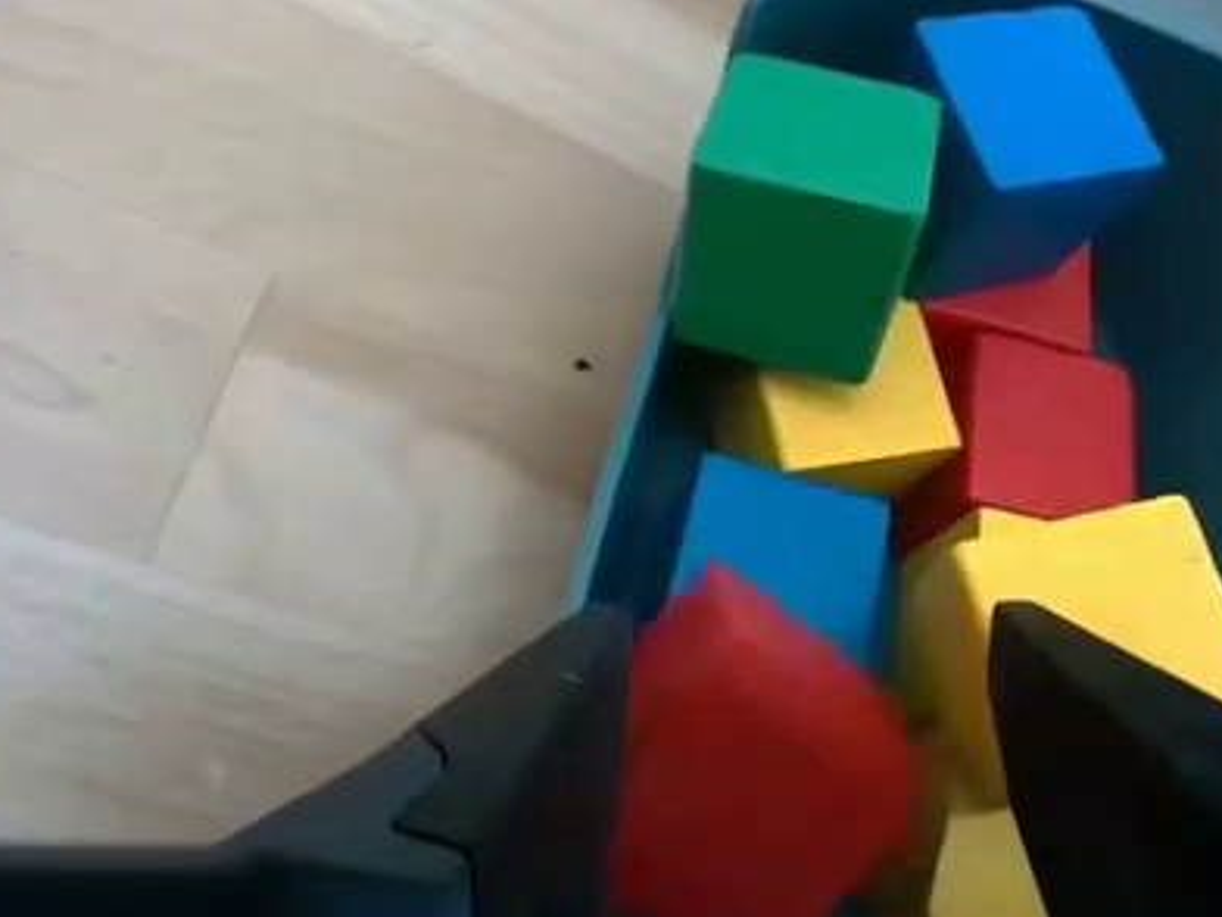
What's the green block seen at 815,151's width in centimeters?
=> Roughly 2.9 cm
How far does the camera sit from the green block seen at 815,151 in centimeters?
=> Roughly 12.7 cm
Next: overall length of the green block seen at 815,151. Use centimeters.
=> Roughly 4.0 cm
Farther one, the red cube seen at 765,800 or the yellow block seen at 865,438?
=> The yellow block
